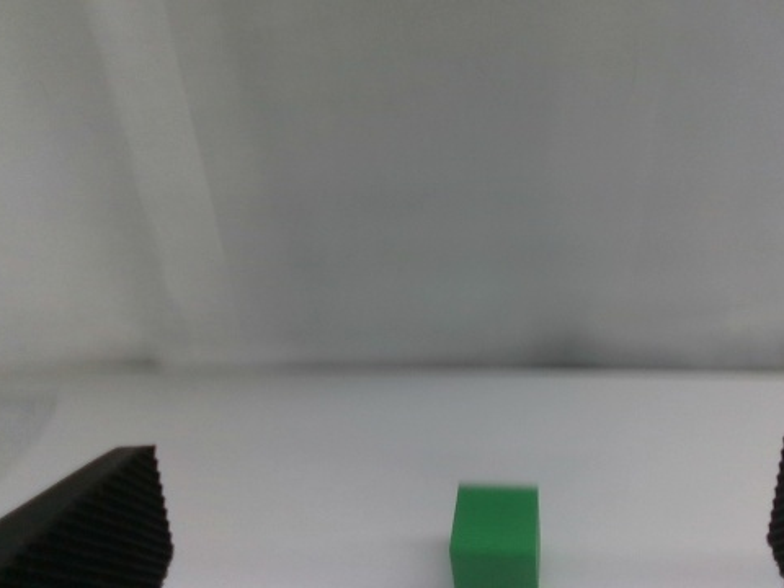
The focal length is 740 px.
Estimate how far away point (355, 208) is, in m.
0.57
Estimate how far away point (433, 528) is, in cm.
50.3
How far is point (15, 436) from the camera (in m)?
0.63
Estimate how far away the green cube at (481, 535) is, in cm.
42.9
